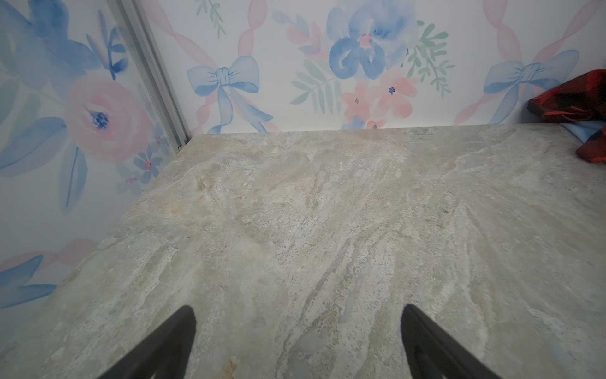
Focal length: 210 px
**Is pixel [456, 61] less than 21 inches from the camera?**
yes

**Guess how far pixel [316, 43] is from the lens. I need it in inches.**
approx. 14.9 inches

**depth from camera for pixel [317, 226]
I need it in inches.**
approx. 9.8 inches

